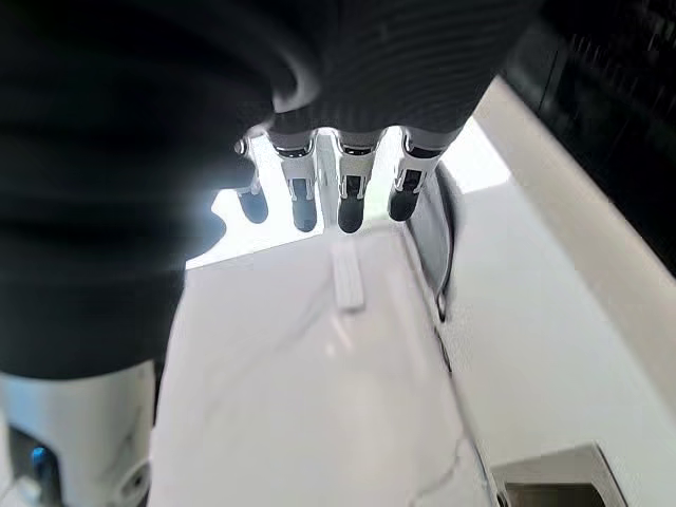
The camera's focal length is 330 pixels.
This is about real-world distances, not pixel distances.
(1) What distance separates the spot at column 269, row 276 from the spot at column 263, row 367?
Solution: roughly 10.3 inches
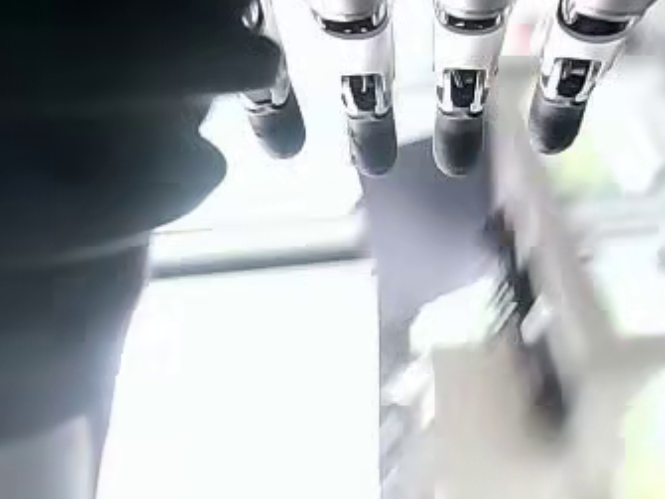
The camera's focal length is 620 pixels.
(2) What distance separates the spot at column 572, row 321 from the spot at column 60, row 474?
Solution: roughly 20.2 inches
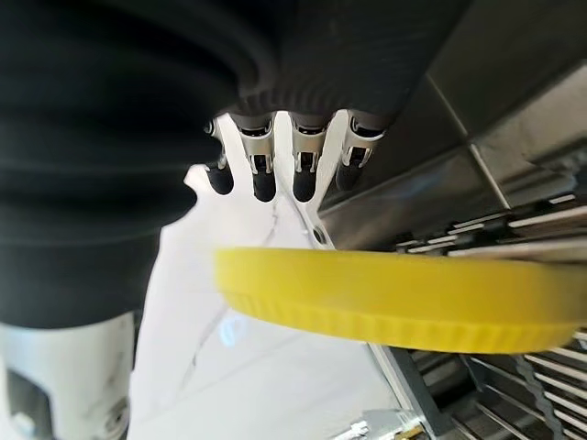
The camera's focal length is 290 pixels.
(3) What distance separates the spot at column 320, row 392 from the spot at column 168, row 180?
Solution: roughly 20.1 inches
